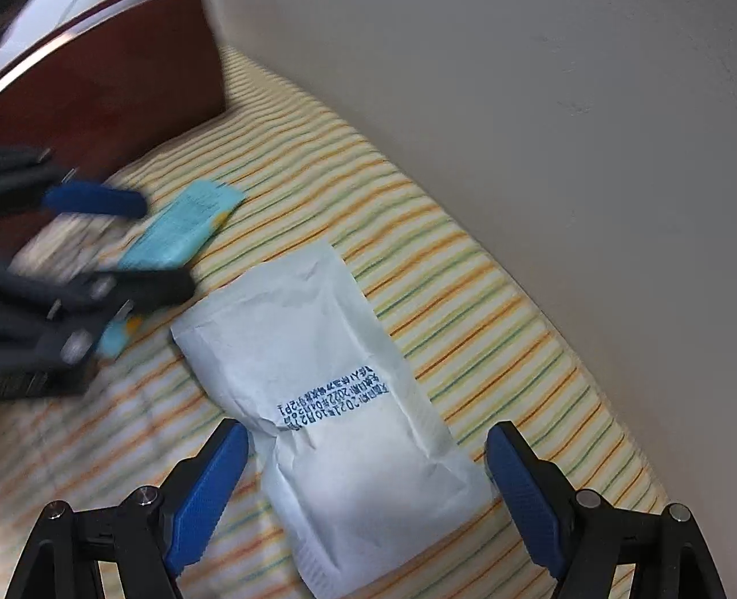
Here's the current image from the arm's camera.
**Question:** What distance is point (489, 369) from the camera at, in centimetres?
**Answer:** It's about 11.5 cm away.

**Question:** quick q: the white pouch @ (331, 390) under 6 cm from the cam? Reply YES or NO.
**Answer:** NO

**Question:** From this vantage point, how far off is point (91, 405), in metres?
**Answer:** The camera is 0.100 m from point (91, 405).

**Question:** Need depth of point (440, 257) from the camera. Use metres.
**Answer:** It's roughly 0.134 m from the lens.

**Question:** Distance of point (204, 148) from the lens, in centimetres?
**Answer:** Point (204, 148) sits about 16.5 cm away.

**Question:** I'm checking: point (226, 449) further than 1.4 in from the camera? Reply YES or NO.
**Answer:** YES

